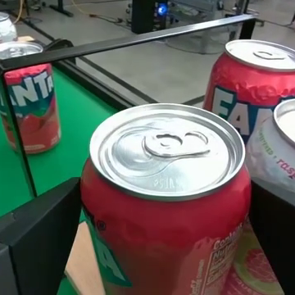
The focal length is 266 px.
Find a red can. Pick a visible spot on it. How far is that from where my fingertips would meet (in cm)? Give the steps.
Where the fingertips would meet: pixel (170, 190), depth ≈ 10.9 cm
Red can: pixel (165, 204), depth ≈ 7.9 cm
Ahead = object depth - fingertip depth = 7.9 - 10.9 = -3.0 cm
Right of the fingertips ≈ -0.4 cm
Down from the fingertips ≈ -0.1 cm
Total distance = √(ahead² + right² + down²) = √((-3.0)² + (-0.4)² + (-0.1)²) = 3.0 cm
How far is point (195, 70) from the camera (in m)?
2.497
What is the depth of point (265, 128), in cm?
11.8
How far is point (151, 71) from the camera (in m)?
2.415
